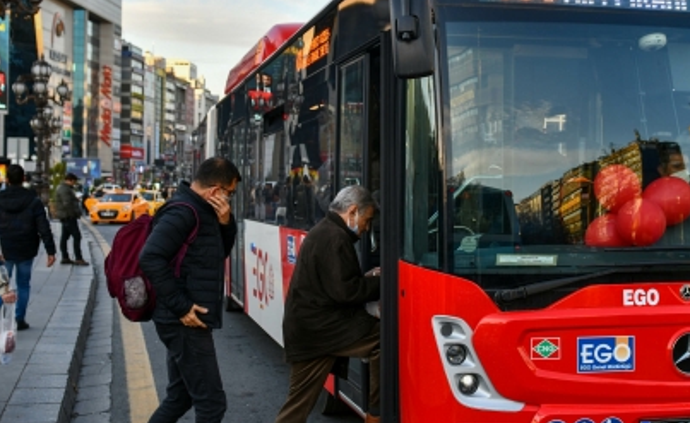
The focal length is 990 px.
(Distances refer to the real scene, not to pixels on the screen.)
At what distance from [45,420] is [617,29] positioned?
3.99m

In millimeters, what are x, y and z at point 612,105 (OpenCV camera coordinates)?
(1244, -494, 4586)

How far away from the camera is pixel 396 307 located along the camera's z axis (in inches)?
186

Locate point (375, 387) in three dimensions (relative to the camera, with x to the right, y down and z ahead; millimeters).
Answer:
(160, 911, 5103)

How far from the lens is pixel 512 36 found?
4.53 meters

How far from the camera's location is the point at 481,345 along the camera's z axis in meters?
4.31

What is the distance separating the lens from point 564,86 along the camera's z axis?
15.0ft

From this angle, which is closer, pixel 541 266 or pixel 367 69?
pixel 541 266

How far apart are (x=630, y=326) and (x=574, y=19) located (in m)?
1.44

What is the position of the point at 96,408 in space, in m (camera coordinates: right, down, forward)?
(-1.78, 1.41, 7.12)

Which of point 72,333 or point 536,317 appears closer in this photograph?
point 536,317

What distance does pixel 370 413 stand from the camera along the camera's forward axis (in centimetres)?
525

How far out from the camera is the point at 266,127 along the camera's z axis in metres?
8.61

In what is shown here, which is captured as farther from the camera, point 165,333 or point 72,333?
point 72,333

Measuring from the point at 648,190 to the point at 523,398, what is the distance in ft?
3.70

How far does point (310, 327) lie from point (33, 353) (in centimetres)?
429

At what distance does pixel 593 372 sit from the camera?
4380 millimetres

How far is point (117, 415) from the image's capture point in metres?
6.89

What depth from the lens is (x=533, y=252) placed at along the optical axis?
4395mm

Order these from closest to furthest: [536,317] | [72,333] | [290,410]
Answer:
[536,317] → [290,410] → [72,333]

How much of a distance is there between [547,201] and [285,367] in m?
4.85

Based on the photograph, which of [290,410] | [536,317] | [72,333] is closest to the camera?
[536,317]

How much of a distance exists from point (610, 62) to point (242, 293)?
6730mm
